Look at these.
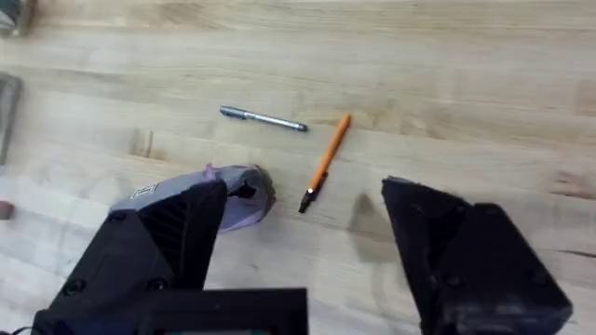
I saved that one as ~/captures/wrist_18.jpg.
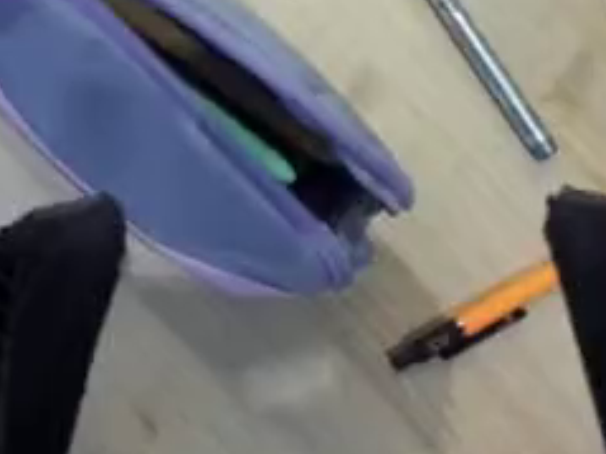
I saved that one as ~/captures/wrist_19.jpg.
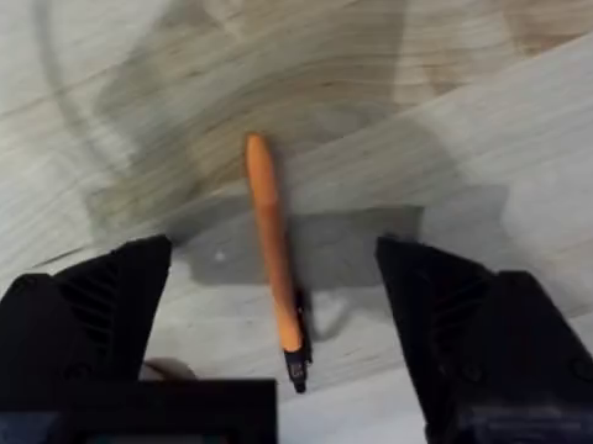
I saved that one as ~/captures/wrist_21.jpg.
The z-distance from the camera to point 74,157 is 0.184 meters.
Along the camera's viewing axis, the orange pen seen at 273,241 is 0.198 meters out.
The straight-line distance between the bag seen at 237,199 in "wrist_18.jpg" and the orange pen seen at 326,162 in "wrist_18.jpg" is 0.125 meters.
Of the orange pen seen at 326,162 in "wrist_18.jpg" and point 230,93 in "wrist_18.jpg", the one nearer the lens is the orange pen seen at 326,162 in "wrist_18.jpg".
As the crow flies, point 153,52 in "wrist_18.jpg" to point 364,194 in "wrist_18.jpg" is 0.442 meters.
